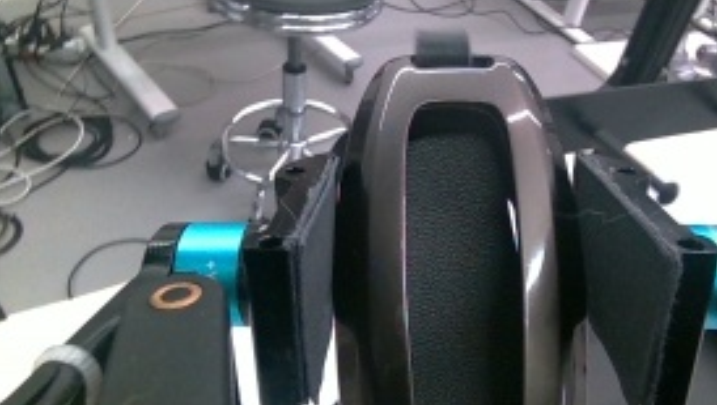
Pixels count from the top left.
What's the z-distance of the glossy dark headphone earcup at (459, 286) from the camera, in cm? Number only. 9.2
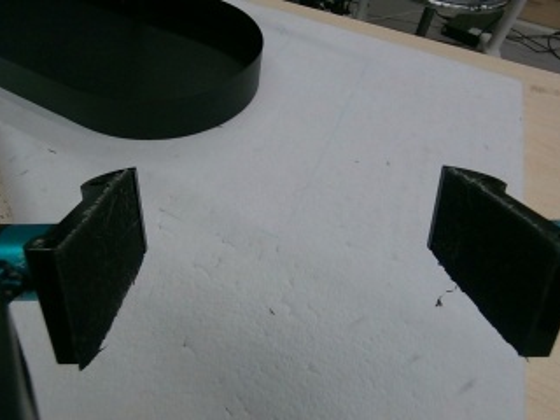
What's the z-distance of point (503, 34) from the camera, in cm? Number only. 166.3
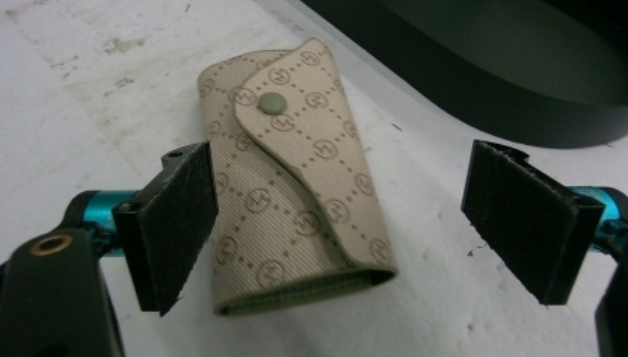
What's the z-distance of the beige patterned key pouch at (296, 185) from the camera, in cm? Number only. 10.8
